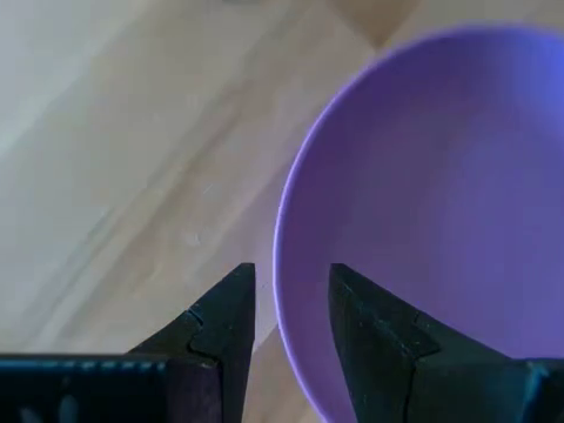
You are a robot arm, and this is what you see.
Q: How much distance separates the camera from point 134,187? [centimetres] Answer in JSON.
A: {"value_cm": 15.7}
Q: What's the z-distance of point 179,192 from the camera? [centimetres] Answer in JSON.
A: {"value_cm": 16.1}
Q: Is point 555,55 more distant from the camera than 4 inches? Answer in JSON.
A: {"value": true}
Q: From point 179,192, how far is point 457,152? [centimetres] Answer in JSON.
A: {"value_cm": 13.0}
